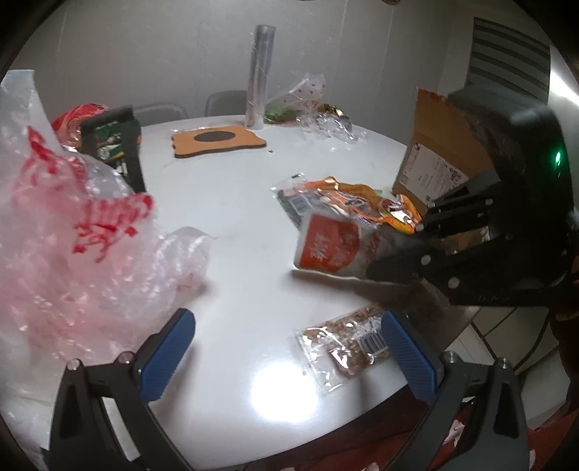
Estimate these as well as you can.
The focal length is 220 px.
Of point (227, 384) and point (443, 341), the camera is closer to point (227, 384).
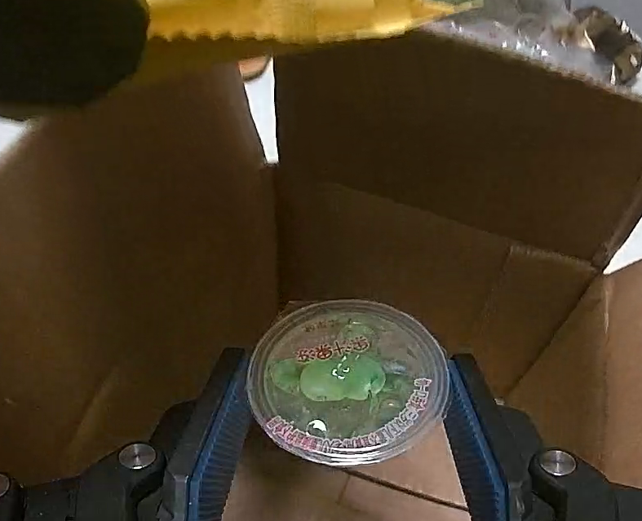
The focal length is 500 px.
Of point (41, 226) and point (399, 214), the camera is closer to point (41, 226).
